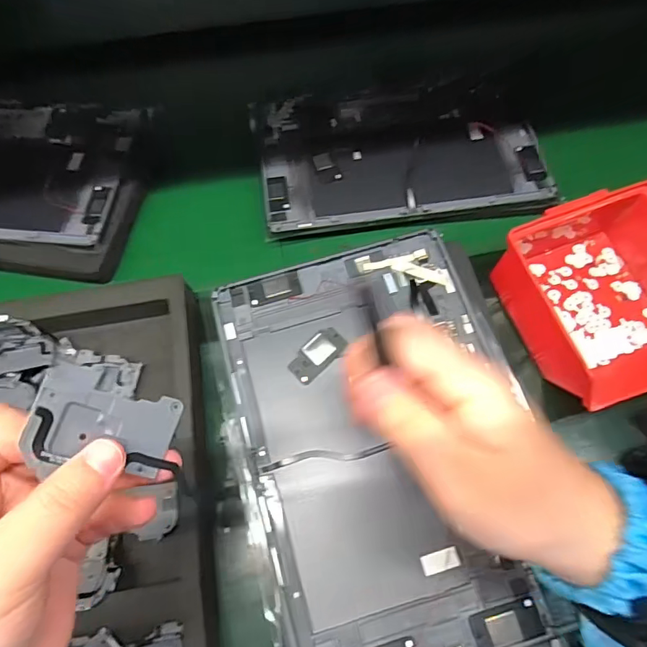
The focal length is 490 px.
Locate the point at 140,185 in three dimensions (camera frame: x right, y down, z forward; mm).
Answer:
(-164, -123, 433)

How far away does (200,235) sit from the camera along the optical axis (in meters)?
0.470

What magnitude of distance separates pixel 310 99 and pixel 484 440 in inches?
15.93

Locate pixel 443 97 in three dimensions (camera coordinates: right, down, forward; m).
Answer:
(0.116, -0.218, 0.469)

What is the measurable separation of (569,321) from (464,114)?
0.722ft

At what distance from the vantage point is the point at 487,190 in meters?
0.425

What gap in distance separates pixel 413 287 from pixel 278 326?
0.318 feet

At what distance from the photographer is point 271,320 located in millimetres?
333

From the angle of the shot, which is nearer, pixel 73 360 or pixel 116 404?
pixel 116 404

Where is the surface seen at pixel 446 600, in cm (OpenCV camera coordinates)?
(6.9, 15.5, 27.1)

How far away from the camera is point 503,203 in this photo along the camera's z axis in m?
0.423

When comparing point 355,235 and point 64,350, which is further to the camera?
point 355,235

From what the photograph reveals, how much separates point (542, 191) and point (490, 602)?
1.065ft

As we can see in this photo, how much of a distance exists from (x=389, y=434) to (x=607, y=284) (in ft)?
0.990

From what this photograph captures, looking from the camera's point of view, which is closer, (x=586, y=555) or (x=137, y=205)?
(x=586, y=555)

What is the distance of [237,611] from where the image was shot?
320 millimetres

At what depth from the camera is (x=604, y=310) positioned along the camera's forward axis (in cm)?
38.2

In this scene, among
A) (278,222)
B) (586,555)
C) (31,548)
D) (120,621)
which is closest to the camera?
(31,548)

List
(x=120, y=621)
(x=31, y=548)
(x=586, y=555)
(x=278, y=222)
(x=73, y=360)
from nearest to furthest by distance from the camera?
1. (x=31, y=548)
2. (x=586, y=555)
3. (x=120, y=621)
4. (x=73, y=360)
5. (x=278, y=222)

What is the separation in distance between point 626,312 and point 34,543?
410mm

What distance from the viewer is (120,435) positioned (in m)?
0.181

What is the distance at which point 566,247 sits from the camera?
404 millimetres

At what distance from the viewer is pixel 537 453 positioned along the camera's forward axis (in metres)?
0.178
